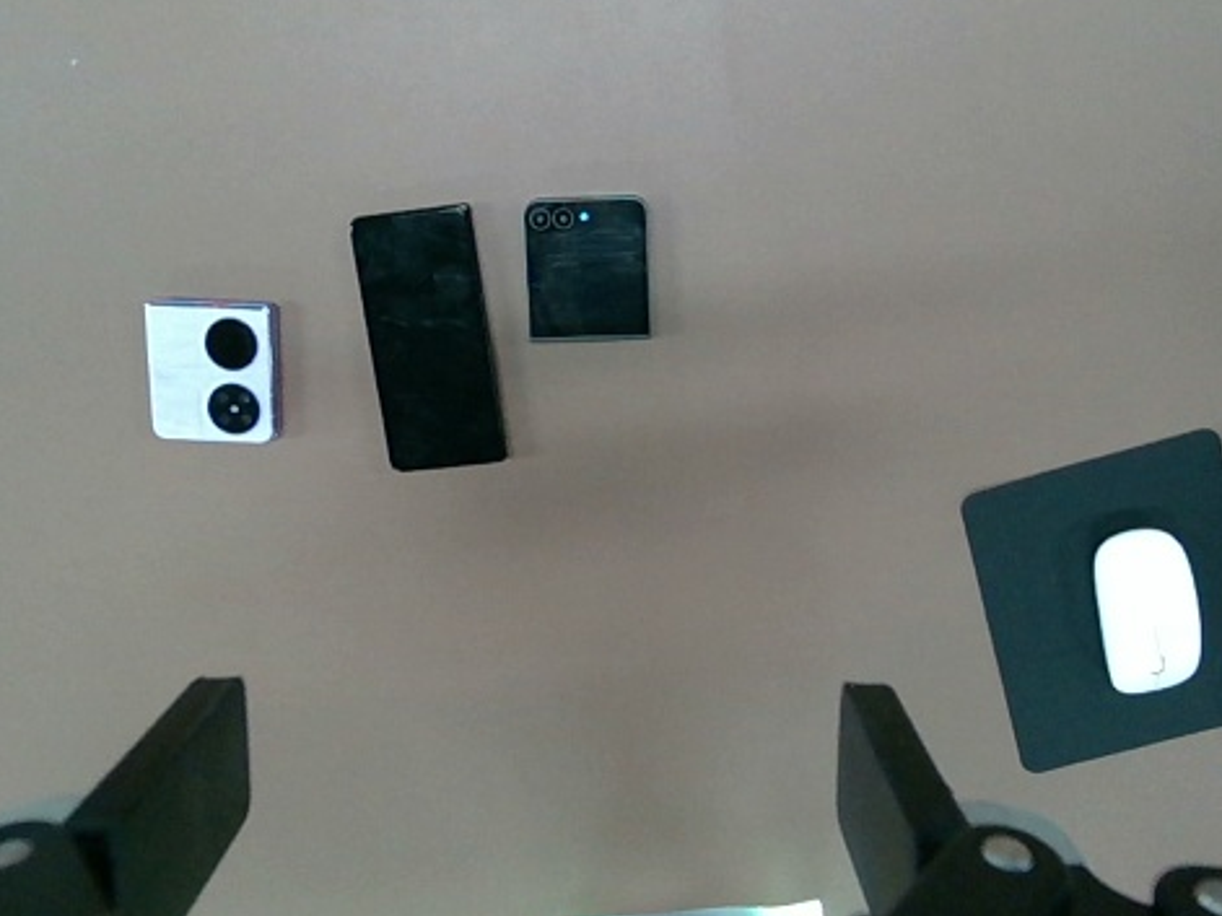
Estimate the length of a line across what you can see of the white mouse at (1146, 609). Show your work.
Actual span ≈ 5.8 cm
Edge pixels: (1101, 616), (1196, 603)
Span in pixels = sqrt((1196 - 1101)^2 + (616 - 603)^2) = 96 px
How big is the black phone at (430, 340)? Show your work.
Actual span ≈ 15.5 cm
Edge pixels: (409, 211), (451, 465)
Span in pixels = sqrt((451 - 409)^2 + (465 - 211)^2) = 257 px
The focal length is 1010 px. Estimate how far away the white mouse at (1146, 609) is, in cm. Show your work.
Depth = focal length * actual span / span in pixels = 1010 * 5.8 / 96 = 61.0 cm
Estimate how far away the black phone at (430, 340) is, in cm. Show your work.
Depth = focal length * actual span / span in pixels = 1010 * 15.5 / 257 = 60.9 cm
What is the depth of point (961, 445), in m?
0.613
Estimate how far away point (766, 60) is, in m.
0.567
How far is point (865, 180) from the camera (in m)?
0.580
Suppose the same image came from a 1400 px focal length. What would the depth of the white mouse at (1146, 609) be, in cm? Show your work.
Depth = focal length * actual span / span in pixels = 1400 * 5.8 / 96 = 84.6 cm
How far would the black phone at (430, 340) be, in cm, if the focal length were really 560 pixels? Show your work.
Depth = focal length * actual span / span in pixels = 560 * 15.5 / 257 = 33.8 cm
